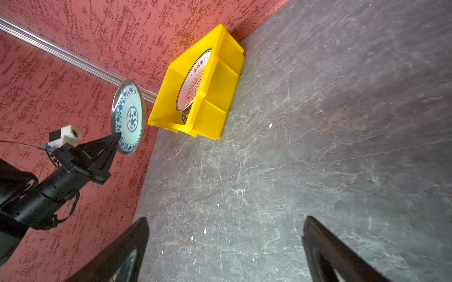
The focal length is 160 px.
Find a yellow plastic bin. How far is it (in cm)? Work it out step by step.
Pixel: (211, 106)
Opposite edges: (183, 131), (217, 26)
Size in pixels = √((217 − 183)² + (131 − 26)²) = 110 px
True size ≈ 24.4 cm
Depth = focal length × true size / size in pixels = 160 × 24.4 / 110 = 35.5 cm
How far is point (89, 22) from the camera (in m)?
0.514
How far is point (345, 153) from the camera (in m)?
0.192
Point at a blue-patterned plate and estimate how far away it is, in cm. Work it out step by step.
Pixel: (127, 108)
Opposite edges: (127, 154), (128, 80)
Size in pixels = √((128 − 127)² + (154 − 80)²) = 74 px
True size ≈ 15.0 cm
Depth = focal length × true size / size in pixels = 160 × 15.0 / 74 = 32.4 cm
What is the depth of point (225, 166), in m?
0.346
